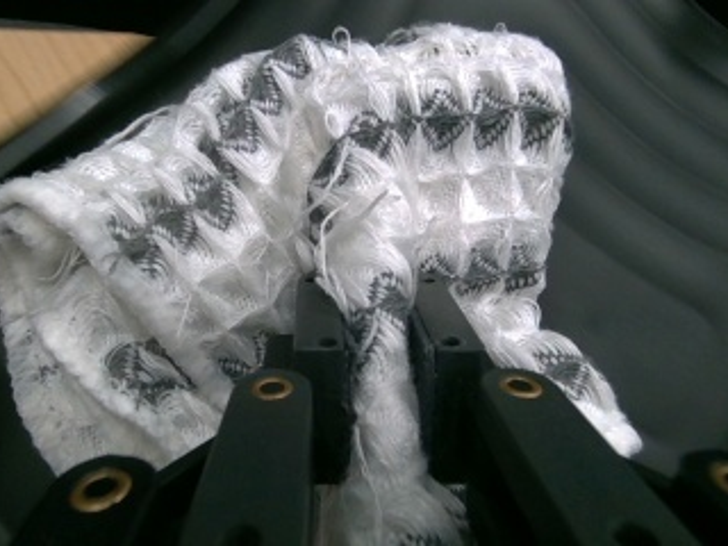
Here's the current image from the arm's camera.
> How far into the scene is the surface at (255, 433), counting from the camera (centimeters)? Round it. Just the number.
6
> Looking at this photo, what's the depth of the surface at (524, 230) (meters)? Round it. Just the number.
0.12
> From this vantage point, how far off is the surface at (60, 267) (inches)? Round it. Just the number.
4
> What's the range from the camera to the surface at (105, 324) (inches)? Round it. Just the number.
4
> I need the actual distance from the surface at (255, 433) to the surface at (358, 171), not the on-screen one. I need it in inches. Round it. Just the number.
2
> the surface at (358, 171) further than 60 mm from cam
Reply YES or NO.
YES
